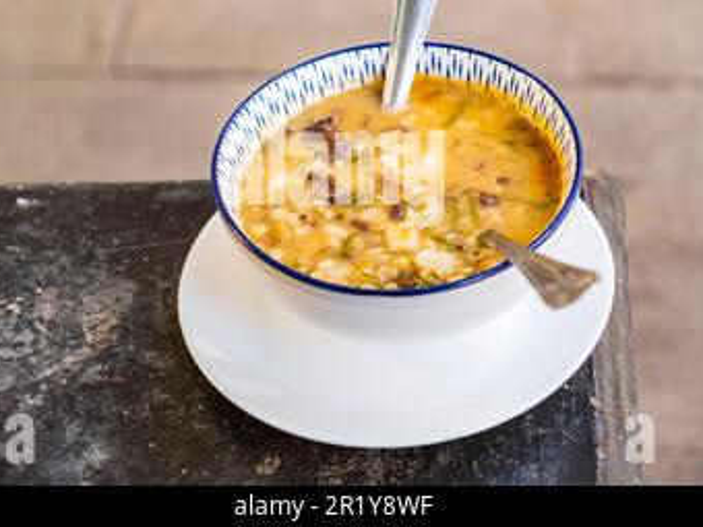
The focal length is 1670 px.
the depth at the white saucer?
(A) 66.8 cm
(B) 14.5 cm
(C) 6.8 cm
(D) 31.1 cm
-> A
